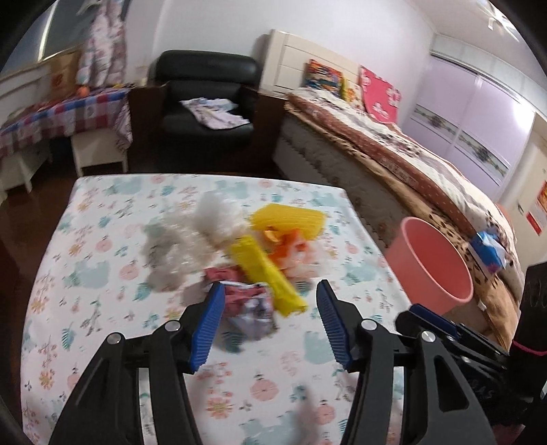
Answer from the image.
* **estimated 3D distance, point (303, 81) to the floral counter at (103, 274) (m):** 1.973
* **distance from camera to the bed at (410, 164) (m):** 0.620
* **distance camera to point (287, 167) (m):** 1.237
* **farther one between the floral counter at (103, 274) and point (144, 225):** point (144, 225)
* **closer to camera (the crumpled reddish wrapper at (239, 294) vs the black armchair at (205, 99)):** crumpled reddish wrapper
